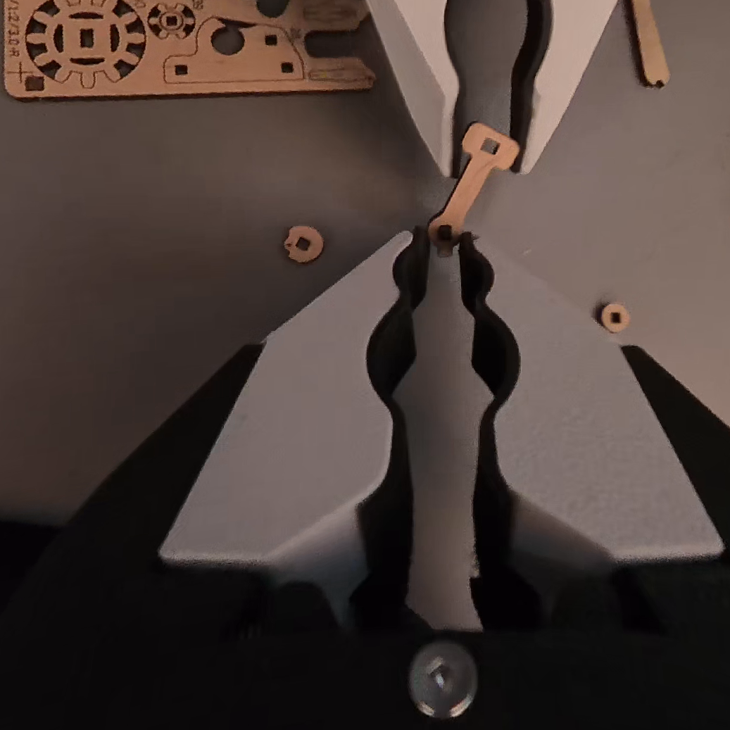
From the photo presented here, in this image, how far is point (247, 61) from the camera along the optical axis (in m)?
0.161

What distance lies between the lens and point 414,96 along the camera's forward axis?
12.8 cm

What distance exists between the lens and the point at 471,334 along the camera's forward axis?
0.162m

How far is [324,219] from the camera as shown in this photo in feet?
0.535

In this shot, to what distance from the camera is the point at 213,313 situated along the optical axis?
0.529ft

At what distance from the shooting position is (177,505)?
7.7 centimetres

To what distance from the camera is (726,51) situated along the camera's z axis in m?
0.169

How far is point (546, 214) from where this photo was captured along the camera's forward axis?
0.165 m

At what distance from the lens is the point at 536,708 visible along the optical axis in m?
0.051
